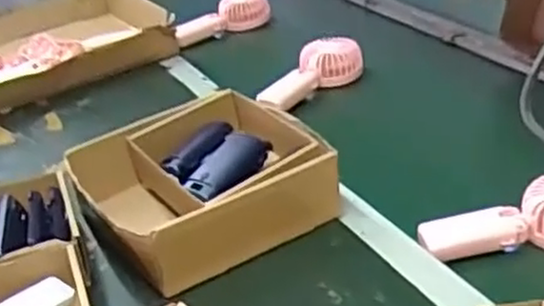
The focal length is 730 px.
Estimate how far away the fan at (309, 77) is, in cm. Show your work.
Edges: (255, 97), (361, 50)
Real span ≈ 15.8 cm
Span in pixels = √((361 - 255)² + (97 - 50)²) = 116 px
Depth = focal length × real span / span in pixels = 730 × 15.8 / 116 = 99.4 cm
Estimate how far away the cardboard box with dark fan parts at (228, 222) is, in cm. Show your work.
Edges: (109, 234), (318, 136)
Real span ≈ 23.5 cm
Span in pixels = √((318 - 109)² + (234 - 136)²) = 231 px
Depth = focal length × real span / span in pixels = 730 × 23.5 / 231 = 74.3 cm
